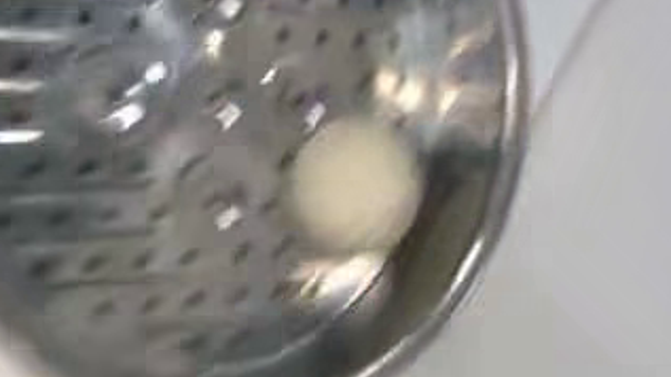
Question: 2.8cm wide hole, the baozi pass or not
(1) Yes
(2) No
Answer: (2)

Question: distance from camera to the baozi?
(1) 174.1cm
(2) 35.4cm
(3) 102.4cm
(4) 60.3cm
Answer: (2)

